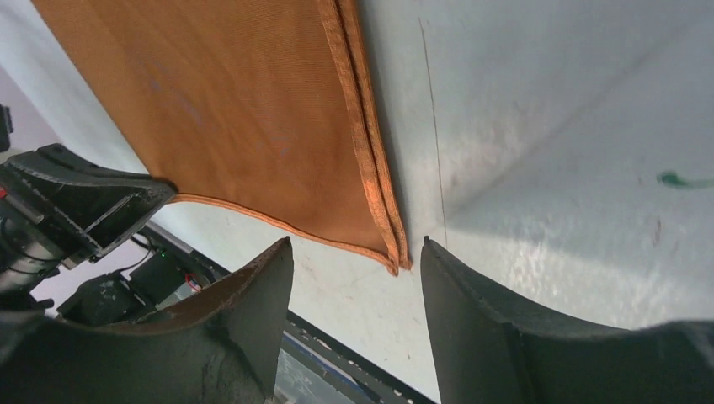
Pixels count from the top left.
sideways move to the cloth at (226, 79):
Left: 6.2 cm
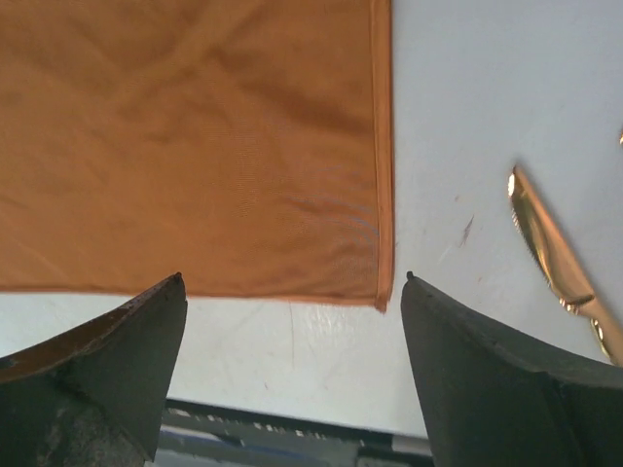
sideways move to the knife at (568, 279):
Right: 16.2 cm
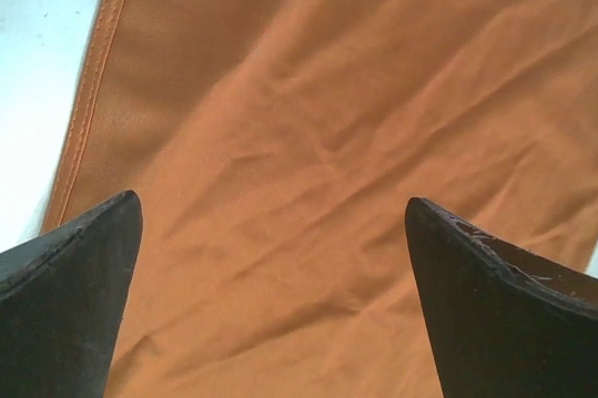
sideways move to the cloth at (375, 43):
Right: 5.8 cm
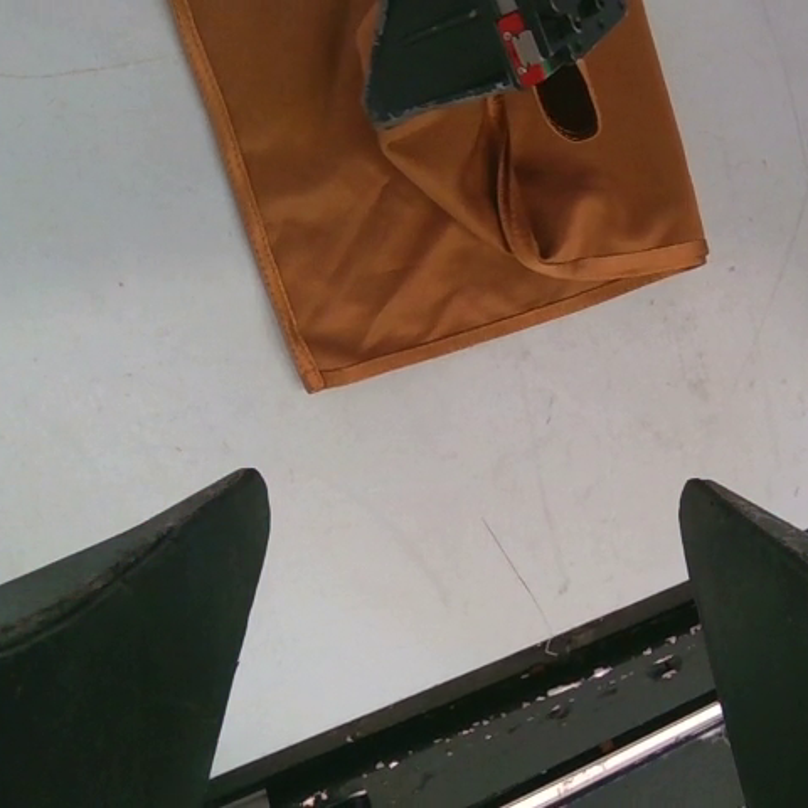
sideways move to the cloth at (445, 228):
Left: 1.3 cm
